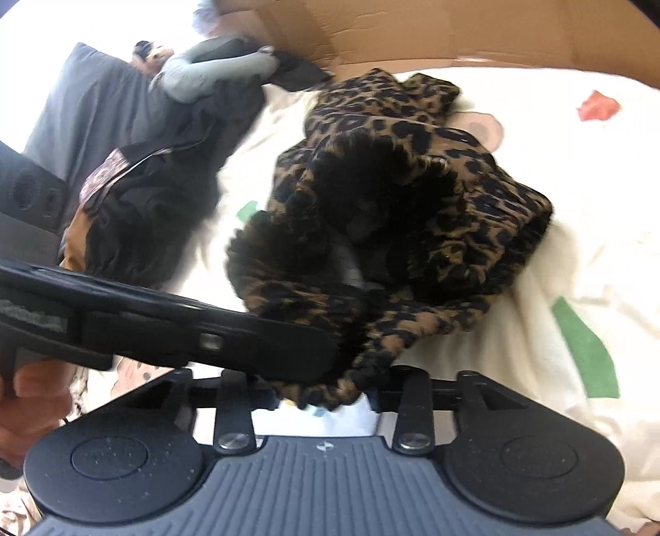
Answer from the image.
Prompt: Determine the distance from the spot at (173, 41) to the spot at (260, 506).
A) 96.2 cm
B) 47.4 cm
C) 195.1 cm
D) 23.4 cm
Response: A) 96.2 cm

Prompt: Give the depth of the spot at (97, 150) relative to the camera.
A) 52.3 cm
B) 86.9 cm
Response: A) 52.3 cm

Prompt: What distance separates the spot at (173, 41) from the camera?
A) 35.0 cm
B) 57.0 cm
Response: B) 57.0 cm

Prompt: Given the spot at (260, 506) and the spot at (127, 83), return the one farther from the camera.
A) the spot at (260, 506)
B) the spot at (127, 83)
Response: B) the spot at (127, 83)

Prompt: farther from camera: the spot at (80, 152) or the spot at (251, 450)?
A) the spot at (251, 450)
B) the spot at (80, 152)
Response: B) the spot at (80, 152)

